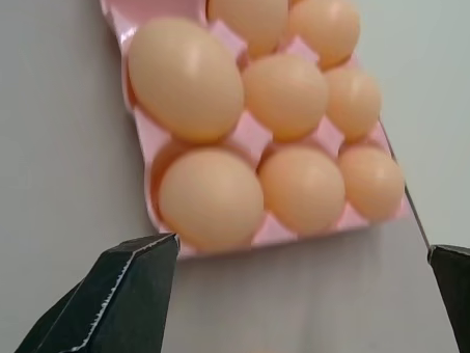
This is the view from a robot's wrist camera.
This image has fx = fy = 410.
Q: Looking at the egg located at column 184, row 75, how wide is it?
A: 47mm
